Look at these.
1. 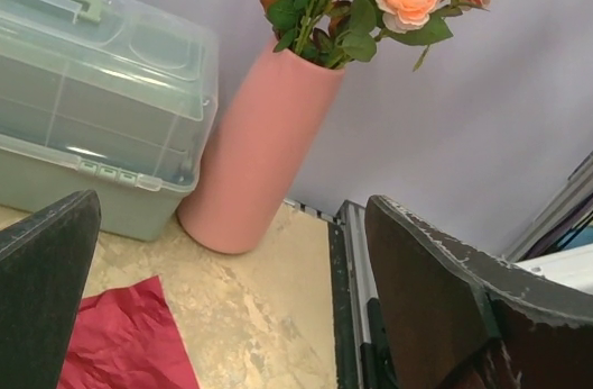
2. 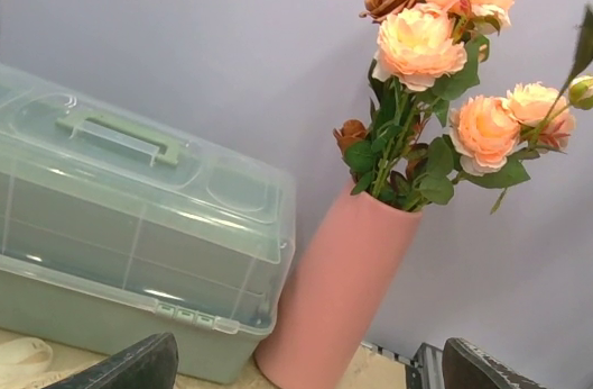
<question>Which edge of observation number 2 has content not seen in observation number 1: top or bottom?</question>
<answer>top</answer>
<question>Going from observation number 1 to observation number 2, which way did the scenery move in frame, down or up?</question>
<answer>down</answer>
